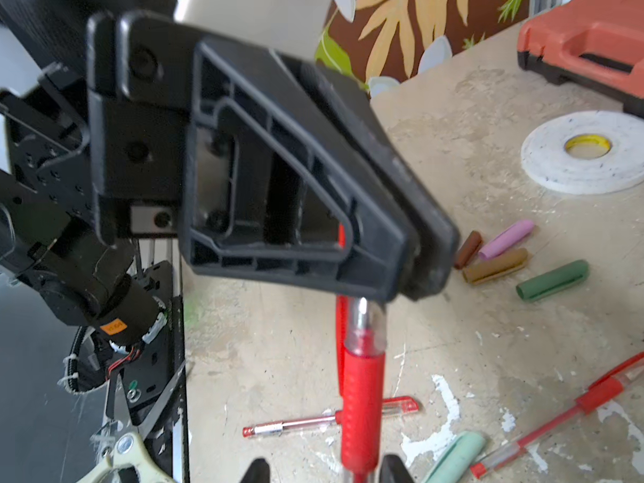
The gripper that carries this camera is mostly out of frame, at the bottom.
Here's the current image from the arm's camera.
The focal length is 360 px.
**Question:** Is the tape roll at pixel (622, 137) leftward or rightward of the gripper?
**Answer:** right

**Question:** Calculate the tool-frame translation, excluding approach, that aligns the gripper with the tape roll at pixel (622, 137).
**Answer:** right by 311 millimetres; up by 37 millimetres

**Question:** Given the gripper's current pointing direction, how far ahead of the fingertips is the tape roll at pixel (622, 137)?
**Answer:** 320 millimetres

